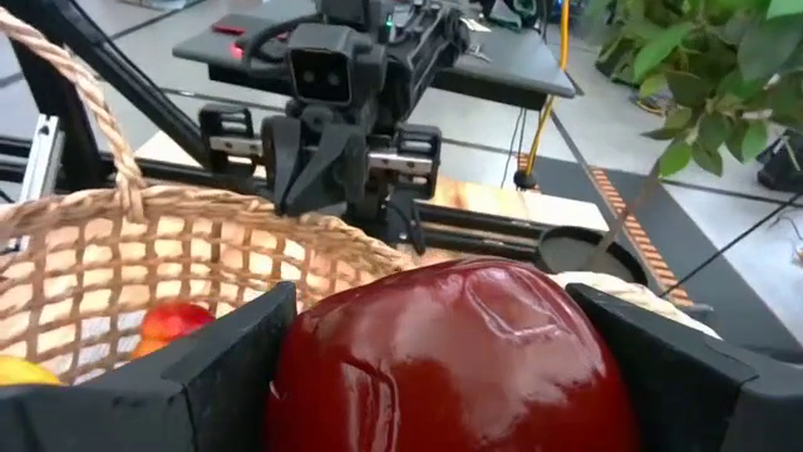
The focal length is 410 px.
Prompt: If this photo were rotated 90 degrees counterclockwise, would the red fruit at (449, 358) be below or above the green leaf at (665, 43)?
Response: below

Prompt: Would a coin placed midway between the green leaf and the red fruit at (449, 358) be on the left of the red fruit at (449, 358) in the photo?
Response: no

